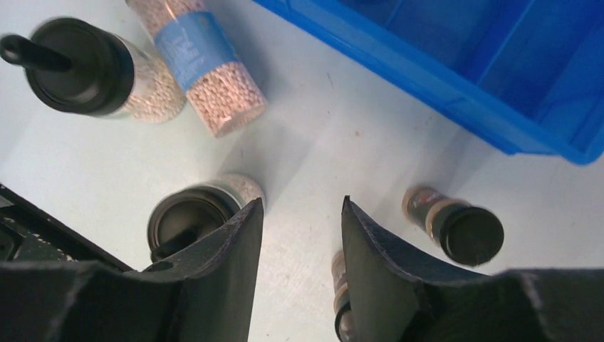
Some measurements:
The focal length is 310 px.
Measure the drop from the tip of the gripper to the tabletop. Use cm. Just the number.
15.7
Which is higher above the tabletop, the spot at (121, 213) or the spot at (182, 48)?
spot at (182, 48)
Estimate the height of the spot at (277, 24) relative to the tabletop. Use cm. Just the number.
0.0
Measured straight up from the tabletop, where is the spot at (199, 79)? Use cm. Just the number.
5.7
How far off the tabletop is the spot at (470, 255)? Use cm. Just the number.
10.5
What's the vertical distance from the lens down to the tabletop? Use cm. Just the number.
30.4
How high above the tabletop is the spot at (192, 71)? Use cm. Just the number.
5.8
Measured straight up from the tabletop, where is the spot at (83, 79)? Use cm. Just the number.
10.9
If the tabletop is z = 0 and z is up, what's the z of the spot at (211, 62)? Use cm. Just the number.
5.7
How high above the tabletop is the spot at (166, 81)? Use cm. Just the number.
2.8
